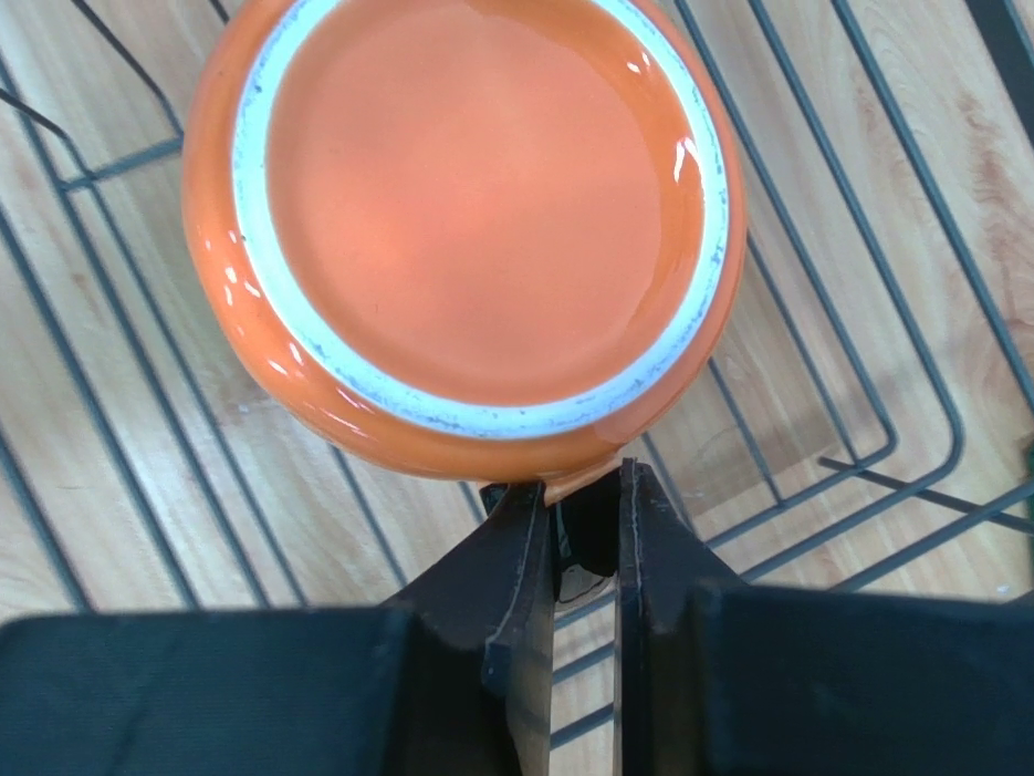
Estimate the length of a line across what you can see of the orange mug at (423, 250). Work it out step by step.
Actual span ≈ 7.9 cm
Edges: (190, 250), (743, 250)
Apparent span = 743 - 190 = 553 px
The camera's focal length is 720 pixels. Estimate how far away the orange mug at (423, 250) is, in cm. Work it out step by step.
Depth = focal length * actual span / apparent span = 720 * 7.9 / 553 = 10.3 cm
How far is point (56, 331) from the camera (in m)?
0.240
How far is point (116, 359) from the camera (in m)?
0.241
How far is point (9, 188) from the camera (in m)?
0.239
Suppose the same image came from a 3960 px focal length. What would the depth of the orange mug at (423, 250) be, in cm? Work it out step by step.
Depth = focal length * actual span / apparent span = 3960 * 7.9 / 553 = 56.6 cm
